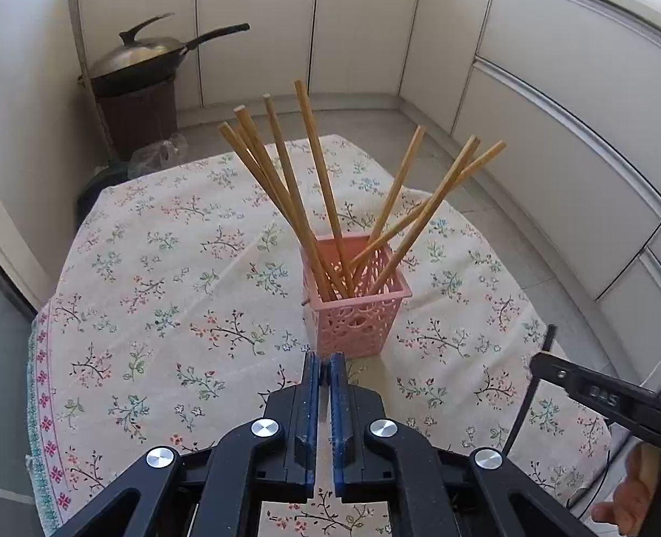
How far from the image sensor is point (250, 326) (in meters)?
0.336

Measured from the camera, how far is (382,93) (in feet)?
4.173

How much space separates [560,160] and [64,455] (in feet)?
3.489

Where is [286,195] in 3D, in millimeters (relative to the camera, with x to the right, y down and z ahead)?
(-30, -51, 230)

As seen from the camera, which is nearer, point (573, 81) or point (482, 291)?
point (482, 291)

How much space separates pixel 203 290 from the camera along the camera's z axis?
0.354 metres

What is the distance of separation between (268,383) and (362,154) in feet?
1.377

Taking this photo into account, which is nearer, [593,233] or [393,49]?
[593,233]

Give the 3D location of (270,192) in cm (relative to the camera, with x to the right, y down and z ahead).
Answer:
(-4.3, -5.5, 23.5)

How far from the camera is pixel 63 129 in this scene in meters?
0.633

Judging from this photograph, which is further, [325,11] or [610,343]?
[325,11]

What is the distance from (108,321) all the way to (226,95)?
1.032 meters

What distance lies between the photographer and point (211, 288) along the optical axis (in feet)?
1.173

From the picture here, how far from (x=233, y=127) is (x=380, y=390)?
1140 millimetres

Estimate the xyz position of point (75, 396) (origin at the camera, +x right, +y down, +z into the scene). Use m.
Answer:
(-0.264, 0.129, 0.251)

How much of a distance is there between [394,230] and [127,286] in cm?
30.8

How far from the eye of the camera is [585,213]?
63.5 cm

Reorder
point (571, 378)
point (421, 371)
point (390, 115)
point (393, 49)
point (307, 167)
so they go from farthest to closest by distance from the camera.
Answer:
1. point (390, 115)
2. point (393, 49)
3. point (307, 167)
4. point (421, 371)
5. point (571, 378)

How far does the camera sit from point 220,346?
1.039ft

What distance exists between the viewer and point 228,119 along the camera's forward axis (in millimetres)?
1154

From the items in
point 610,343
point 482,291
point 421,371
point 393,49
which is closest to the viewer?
point 421,371

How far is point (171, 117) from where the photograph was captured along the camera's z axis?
86.0 cm

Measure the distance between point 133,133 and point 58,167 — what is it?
9.78 inches
